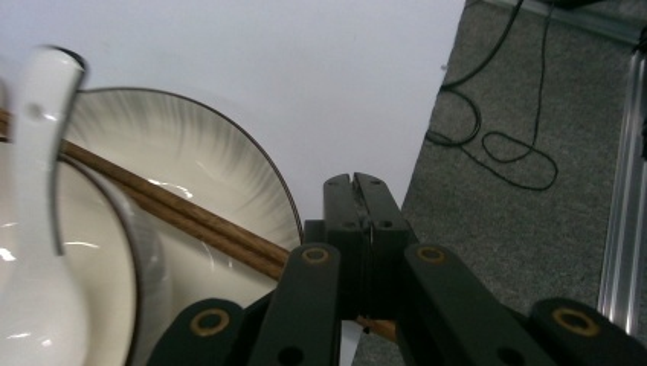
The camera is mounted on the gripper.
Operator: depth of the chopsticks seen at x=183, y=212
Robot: approx. 142 millimetres
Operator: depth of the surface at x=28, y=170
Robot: approx. 104 millimetres
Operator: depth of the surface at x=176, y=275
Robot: approx. 160 millimetres
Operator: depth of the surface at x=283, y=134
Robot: approx. 193 millimetres
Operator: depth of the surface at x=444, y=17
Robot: approx. 221 millimetres
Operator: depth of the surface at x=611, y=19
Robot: approx. 1005 millimetres
